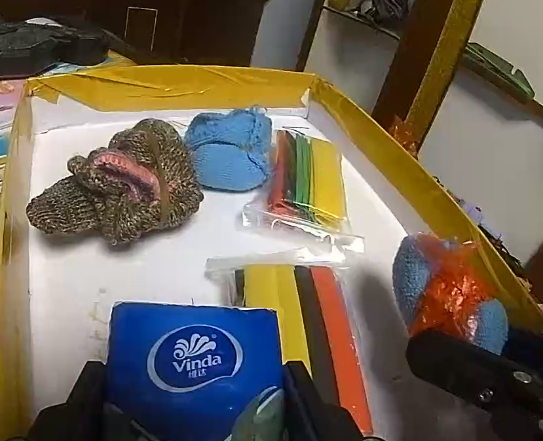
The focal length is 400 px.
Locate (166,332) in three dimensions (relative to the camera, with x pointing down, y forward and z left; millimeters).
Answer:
(30, 101, 28)

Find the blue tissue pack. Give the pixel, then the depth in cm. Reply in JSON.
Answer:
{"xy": [198, 413], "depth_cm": 8.8}

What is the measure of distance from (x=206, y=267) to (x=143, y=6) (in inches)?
48.41

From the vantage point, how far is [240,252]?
7.75 inches

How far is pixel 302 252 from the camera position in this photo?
0.208 meters

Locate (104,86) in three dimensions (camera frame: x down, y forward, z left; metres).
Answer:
(-0.094, 0.247, 0.109)

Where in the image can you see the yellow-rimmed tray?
[12,230]

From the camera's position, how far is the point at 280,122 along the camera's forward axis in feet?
1.031

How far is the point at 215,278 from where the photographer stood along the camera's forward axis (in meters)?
0.181

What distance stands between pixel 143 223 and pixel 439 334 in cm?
12.7

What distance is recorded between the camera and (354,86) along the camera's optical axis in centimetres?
121.1

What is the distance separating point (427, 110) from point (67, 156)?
3.473 ft

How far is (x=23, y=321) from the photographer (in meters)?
0.125

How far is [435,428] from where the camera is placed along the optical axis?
0.489 feet

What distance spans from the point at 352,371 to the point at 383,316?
5.6 cm

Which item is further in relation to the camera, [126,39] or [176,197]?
[126,39]

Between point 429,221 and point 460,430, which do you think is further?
point 429,221

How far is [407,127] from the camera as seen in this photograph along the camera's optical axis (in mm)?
1116

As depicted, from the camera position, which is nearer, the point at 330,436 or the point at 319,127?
the point at 330,436
